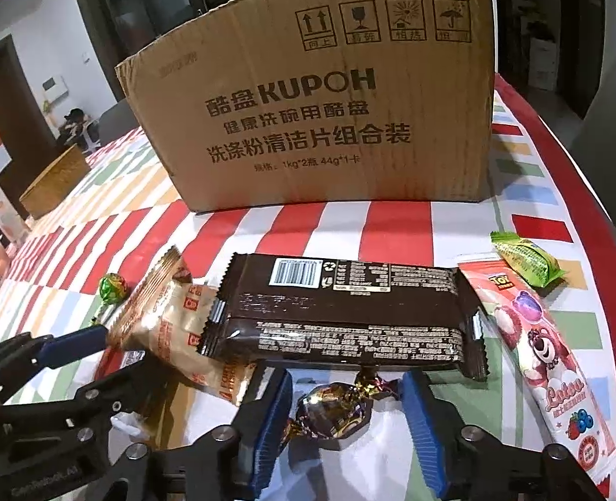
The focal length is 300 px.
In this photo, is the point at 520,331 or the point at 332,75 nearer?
the point at 520,331

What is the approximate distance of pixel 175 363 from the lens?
0.129 m

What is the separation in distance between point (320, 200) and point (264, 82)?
0.093 m

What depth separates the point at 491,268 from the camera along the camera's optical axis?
128 millimetres

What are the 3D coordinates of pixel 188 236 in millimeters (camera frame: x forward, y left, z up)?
(239, 99, 14)

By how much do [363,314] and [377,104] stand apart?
0.358 ft

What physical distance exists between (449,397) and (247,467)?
3.45 inches

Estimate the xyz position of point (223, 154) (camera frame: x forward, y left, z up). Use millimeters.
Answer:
(200, 60, 68)

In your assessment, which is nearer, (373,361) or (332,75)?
(373,361)

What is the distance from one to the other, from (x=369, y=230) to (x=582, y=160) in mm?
650

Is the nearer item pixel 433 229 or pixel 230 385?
pixel 230 385

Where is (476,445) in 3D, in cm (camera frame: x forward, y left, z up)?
(5.9, -4.3, -5.0)

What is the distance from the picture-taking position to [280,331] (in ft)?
0.401

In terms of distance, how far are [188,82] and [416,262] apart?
0.175 meters

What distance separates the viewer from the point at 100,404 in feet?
0.323

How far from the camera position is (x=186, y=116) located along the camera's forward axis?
0.179 m

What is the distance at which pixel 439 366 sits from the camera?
107mm

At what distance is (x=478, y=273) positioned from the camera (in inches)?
5.01

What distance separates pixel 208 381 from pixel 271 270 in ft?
0.201

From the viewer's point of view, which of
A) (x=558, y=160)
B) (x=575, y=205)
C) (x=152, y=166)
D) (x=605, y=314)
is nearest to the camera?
(x=605, y=314)

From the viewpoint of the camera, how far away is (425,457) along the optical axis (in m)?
0.068

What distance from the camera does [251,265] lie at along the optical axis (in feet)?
0.482

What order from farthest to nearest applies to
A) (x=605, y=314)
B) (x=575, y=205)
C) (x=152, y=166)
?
(x=152, y=166) → (x=575, y=205) → (x=605, y=314)
